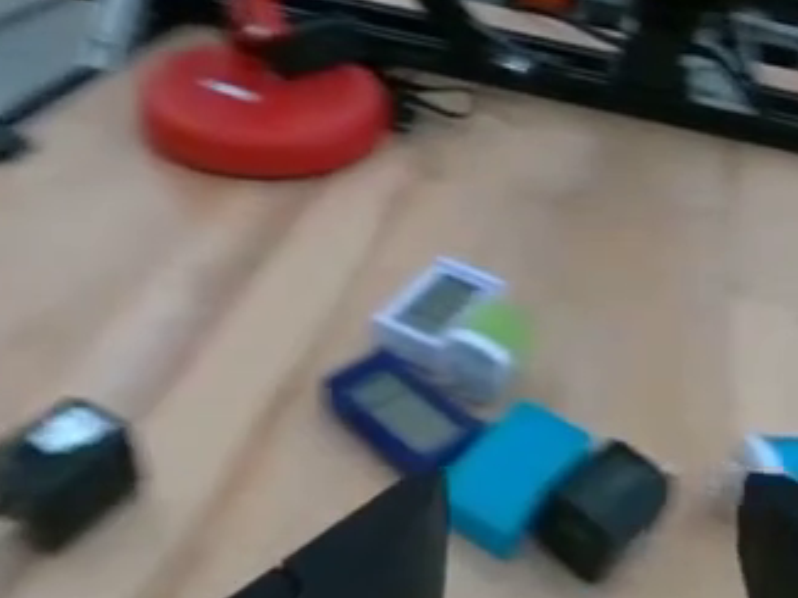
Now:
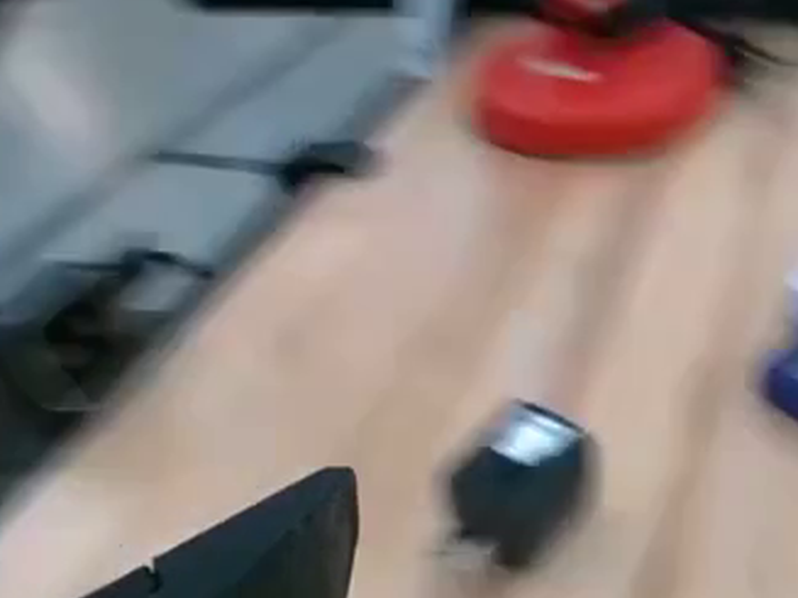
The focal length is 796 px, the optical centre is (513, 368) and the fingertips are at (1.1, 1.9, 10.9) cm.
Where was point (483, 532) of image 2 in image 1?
[6, 514]
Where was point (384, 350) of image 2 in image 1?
out of view
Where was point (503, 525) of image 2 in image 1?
[29, 510]
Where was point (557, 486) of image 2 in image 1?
[91, 476]
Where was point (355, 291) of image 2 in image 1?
out of view
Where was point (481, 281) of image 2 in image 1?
[100, 279]
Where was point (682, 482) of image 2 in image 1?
[235, 478]
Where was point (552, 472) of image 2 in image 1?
[84, 463]
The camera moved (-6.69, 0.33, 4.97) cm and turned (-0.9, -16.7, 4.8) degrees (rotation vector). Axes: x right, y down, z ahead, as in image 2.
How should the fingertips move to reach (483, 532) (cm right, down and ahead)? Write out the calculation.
Match in image 1: (6, 514)
Lens distortion: small
With the camera's turn undone = (6, 514) rotated by (0.9, 16.7, -4.8) degrees = (300, 512)
Parallax in x = 300 - 483 = -183 px
Pixels from centre = 300 - 513 = -213 px
Depth = (focal length * move right - pixels from centre * move ahead) / parallax = (796 * (-6.69) - (-213) * 4.97) / (-183) = (-5325.24 - (-1058.61)) / (-183) = -4266.63 / (-183) = 23.3 cm
Right of the camera = (x - centre x) * depth / focal length = (483 - 513) * 23.3 / 796 = -0.9 cm
Down from the camera = (y - centre y) * depth / focal length = (532 - 368) * 23.3 / 796 = 4.8 cm
Offset = (right, down, depth) - fingertips = (-0.9, 4.8, 23.3) - (1.1, 1.9, 10.9) = (-2.0, 2.9, 12.4) cm
Would the fingertips close on that exact spot? no
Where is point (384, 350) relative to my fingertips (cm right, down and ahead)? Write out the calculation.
Match in image 1: out of view, so can't triangulate
Depth ≈ 32.7 cm
Right of the camera = (x - centre x) * depth / focal length = (384 - 513) * 32.7 / 796 = -5.3 cm
Down from the camera = (y - centre y) * depth / focal length = (350 - 368) * 32.7 / 796 = -0.7 cm
Offset = (right, down, depth) - fingertips = (-5.3, -0.7, 32.7) - (1.1, 1.9, 10.9) = (-6.4, -2.6, 21.8) cm
Would the fingertips close on that exact spot? no
